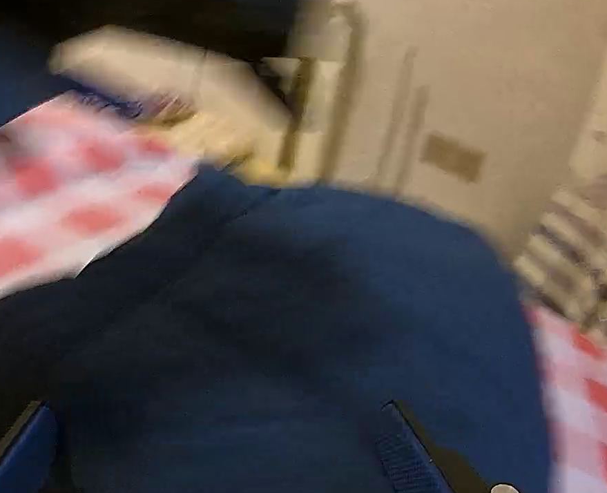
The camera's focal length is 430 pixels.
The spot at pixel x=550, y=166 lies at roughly 105.2 cm from the camera.
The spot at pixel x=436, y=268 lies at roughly 21.7 cm from the camera.
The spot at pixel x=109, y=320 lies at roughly 13.2 cm from the camera.
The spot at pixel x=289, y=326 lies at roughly 14.7 cm from the camera.
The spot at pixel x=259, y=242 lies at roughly 19.1 cm from the camera.
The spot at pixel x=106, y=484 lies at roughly 9.3 cm from the camera.
